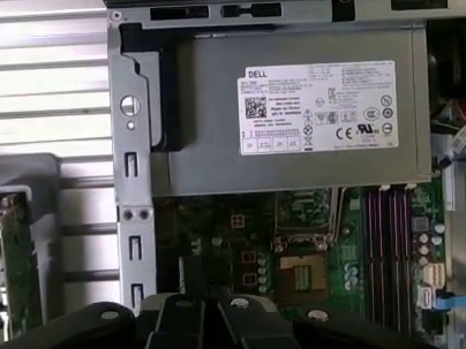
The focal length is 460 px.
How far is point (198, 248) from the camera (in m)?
0.36
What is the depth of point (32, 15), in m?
0.38
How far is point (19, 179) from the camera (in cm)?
37.2
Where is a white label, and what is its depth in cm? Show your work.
Location: (335, 105)
Opposite edges: (239, 111), (396, 104)
Apparent size = √((396 − 239)² + (111 − 104)²) = 157 px
True size ≈ 7.7 cm
Distance = focal length × true size ÷ apparent size = 460 × 7.7 ÷ 157 = 22.6 cm
